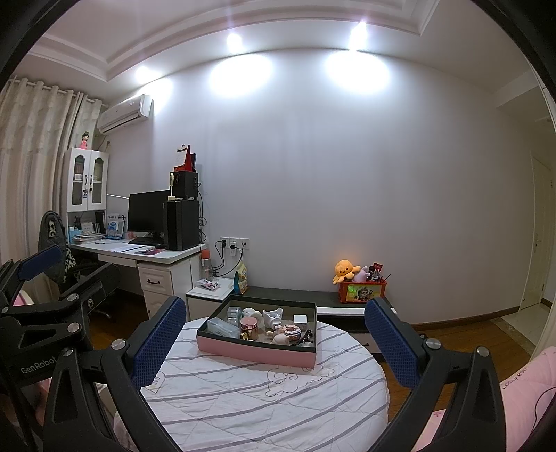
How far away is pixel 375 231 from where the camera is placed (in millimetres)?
1477

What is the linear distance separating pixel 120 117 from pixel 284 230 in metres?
2.131

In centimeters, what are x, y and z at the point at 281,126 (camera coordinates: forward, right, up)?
(149.9, 5.9, 86.8)

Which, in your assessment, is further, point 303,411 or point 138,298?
point 138,298

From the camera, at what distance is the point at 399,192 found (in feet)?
4.621

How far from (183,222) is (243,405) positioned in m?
1.331

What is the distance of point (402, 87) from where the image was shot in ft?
4.156

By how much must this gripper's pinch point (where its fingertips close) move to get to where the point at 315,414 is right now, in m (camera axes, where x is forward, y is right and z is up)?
(0.136, 0.069, -0.261)

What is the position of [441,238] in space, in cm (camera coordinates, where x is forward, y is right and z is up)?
(137.6, 139.1, -0.3)

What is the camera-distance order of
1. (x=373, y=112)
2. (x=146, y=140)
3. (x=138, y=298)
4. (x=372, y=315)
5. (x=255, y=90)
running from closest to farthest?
(x=372, y=315), (x=373, y=112), (x=255, y=90), (x=146, y=140), (x=138, y=298)

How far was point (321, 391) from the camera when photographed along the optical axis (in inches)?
12.67

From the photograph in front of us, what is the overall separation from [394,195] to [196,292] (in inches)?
63.94

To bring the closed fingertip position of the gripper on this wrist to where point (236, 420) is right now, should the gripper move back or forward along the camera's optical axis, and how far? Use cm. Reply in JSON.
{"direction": "forward", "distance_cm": 12.2}

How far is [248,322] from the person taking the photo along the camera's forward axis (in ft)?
1.645

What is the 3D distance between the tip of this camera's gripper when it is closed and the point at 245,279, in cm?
150.5

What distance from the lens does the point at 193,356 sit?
0.413 metres

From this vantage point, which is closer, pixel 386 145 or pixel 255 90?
pixel 386 145

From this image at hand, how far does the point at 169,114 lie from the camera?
164.9 centimetres

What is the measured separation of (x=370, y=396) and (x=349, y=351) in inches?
6.01

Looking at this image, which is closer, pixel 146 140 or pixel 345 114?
pixel 345 114

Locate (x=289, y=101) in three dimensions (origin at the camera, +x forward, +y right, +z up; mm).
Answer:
(1462, 125, 1095)

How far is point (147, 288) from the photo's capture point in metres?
1.253

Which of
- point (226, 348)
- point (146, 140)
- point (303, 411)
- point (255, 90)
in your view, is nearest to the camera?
point (303, 411)

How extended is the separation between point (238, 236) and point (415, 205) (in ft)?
4.672

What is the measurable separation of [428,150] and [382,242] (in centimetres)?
89.2

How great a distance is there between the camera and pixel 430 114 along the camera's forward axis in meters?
1.254

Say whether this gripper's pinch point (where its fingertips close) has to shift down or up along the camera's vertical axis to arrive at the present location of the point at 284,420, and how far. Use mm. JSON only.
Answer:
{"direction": "down", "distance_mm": 262}
